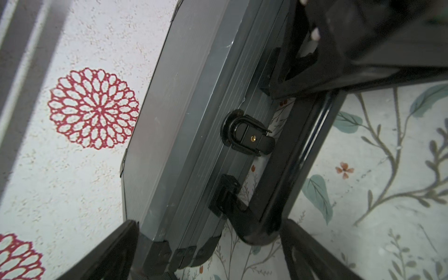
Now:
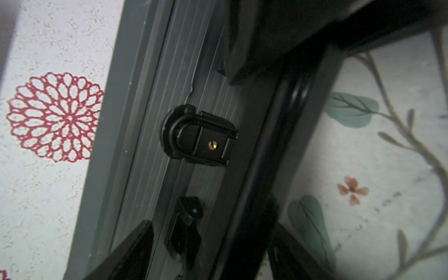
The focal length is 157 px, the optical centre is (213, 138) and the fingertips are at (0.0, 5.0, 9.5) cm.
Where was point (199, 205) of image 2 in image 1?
[236, 180]
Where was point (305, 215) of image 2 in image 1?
[313, 187]
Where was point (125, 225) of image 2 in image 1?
[189, 188]
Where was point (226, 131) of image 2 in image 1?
[261, 129]
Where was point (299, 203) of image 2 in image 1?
[309, 180]
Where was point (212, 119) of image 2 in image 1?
[254, 121]
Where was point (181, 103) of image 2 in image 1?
[236, 108]
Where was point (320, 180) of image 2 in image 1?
[324, 165]
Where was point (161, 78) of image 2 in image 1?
[230, 89]
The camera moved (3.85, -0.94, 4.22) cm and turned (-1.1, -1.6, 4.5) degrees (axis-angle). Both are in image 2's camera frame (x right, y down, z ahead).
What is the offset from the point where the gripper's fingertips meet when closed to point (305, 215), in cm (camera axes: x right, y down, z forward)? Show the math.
Same point in image 1: (313, 187)
Lens distortion: small
Without the rotation = (313, 187) rotated by (1.1, 1.6, -4.5) degrees = (322, 176)
Disparity in y = 176 - 215 = -39 px
Pixels from centre = 176 - 138 = 38 px
Depth = (focal length · move down - pixels from centre · move ahead) / disparity = (157 · (-0.94) - 38 · 4.22) / (-39) = (-147.58 - 160.36) / (-39) = -307.94 / (-39) = 7.9 cm
Right of the camera ≈ 4.7 cm
Down from the camera ≈ 3.6 cm
From the fingertips = (right, down, depth) - fingertips = (4.7, 3.6, 7.9) - (0.0, 5.0, 9.5) = (4.7, -1.4, -1.6) cm
If I closed now, would that point be between the fingertips? no
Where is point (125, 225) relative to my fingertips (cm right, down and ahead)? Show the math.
Same point in image 1: (189, 188)
Lens distortion: small
Without the rotation = (189, 188) rotated by (1.1, 1.6, -4.5) degrees = (197, 186)
Disparity in x = 197 - 125 = 72 px
Pixels from centre = 197 - 213 = -16 px
Depth = (focal length · move right - pixels from centre · move ahead) / disparity = (157 · 3.85 - (-16) · 4.22) / 72 = (604.45 - (-67.52)) / 72 = 671.97 / 72 = 9.3 cm
Right of the camera ≈ -5.2 cm
Down from the camera ≈ 4.8 cm
From the fingertips = (right, down, depth) - fingertips = (-5.2, 4.8, 9.3) - (0.0, 5.0, 9.5) = (-5.2, -0.2, -0.2) cm
If I closed now, would that point be between the fingertips? no
